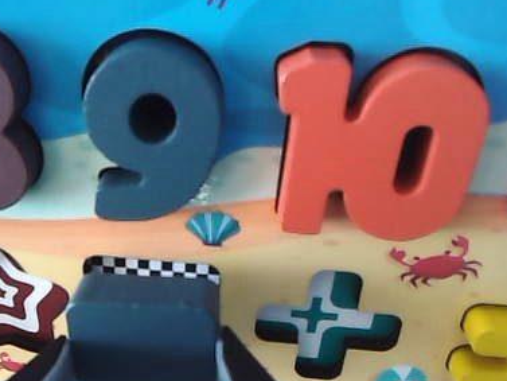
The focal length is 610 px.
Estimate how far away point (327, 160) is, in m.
0.122
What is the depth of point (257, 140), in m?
0.128
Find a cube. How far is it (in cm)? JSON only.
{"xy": [143, 349], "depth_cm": 13.1}
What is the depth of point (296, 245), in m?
0.142
